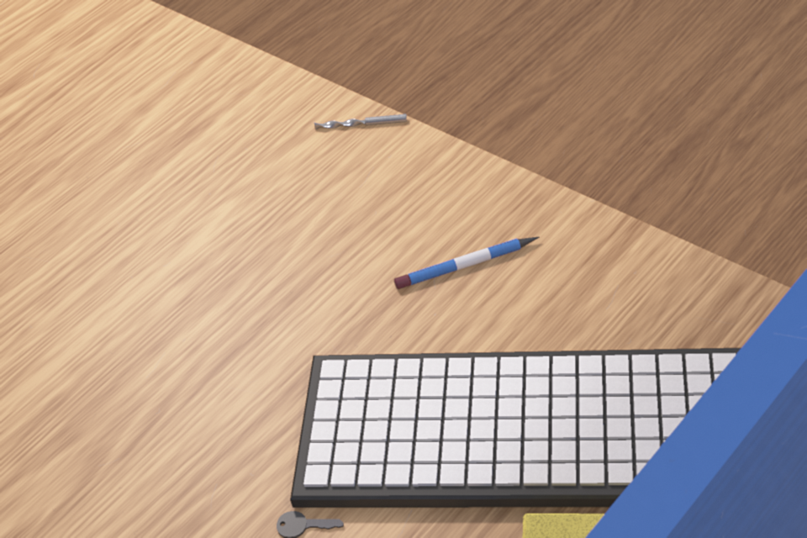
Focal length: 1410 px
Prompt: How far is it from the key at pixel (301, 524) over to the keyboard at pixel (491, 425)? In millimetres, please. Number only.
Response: 149

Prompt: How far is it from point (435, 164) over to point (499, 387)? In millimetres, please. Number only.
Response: 268

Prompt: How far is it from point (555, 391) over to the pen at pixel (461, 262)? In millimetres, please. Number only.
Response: 157

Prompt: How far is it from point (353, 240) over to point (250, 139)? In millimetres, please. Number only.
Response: 171

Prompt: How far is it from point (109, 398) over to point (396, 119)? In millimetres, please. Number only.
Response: 364

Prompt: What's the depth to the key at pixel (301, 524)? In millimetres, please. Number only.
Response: 970

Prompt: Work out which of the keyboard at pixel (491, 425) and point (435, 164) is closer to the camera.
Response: keyboard at pixel (491, 425)

